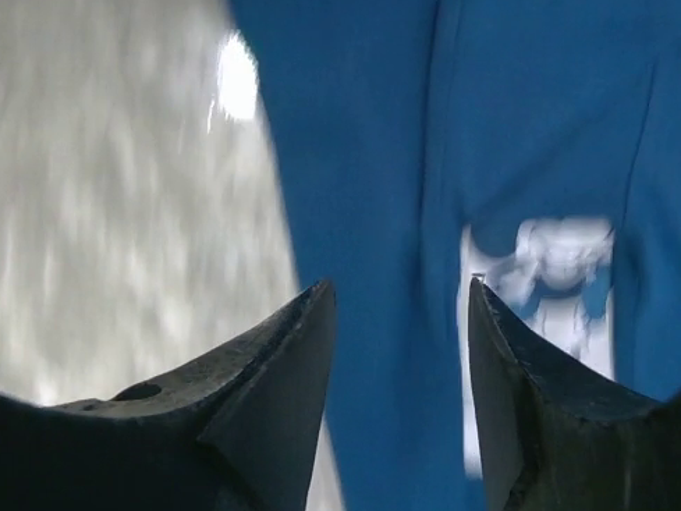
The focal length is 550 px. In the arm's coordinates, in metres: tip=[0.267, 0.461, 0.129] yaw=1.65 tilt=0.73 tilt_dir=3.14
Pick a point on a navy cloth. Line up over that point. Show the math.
Navy cloth: at (486, 63)
Where the gripper would land: (394, 237)
Offset right in the picture ≈ 0.041 m
Offset up in the picture ≈ 0.076 m
Picture right, in the arm's axes = (cos(yaw), sin(yaw)) = (cos(1.65), sin(1.65)) = (-0.079, 0.997)
Picture up, in the arm's axes = (-sin(yaw), cos(yaw)) = (-0.997, -0.079)
Move = offset right * picture right + offset up * picture up = 0.041 * (-0.079, 0.997) + 0.076 * (-0.997, -0.079) = (-0.079, 0.035) m
New position = tip + move = (0.267, 0.461) + (-0.079, 0.035) = (0.188, 0.496) m
Length of the move = sqrt((-0.079)^2 + 0.035^2) = 0.086 m
Lined up already (within 0.02 m)? 0.086 >= 0.02, so no
